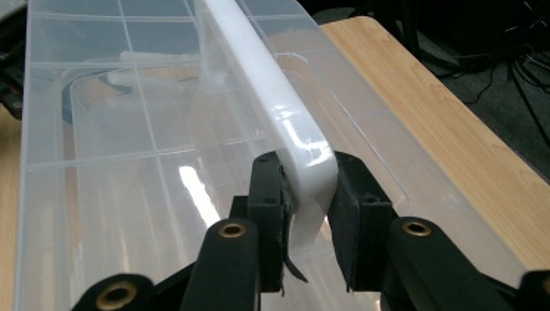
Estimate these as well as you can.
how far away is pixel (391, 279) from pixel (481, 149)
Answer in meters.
I'd say 0.397 m.
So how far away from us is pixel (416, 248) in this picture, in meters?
About 0.064 m from the camera.
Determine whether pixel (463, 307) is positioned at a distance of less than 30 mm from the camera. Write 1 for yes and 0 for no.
0
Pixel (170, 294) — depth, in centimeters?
Pixel (170, 294) sits about 6.2 cm away.
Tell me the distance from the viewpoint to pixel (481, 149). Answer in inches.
Its depth is about 15.5 in.
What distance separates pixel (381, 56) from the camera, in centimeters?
Approximately 49.7 cm.
